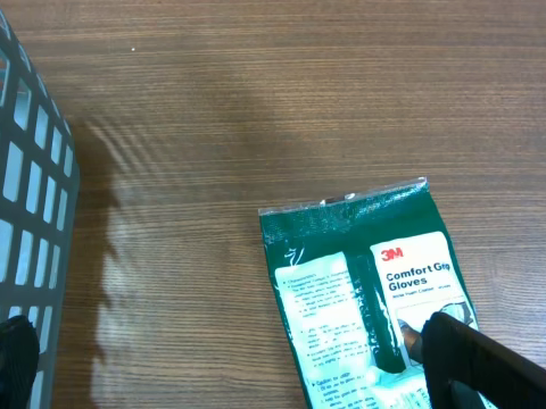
* **hand lateral shift for the package at (364,268):** 94 millimetres right.
* **fingertip plane to the package at (364,268):** 143 millimetres.
